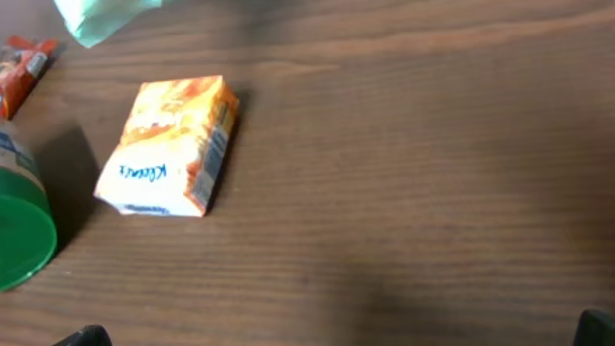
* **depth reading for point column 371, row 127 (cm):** 22.4
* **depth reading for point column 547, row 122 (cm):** 19.2
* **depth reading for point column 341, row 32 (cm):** 27.3
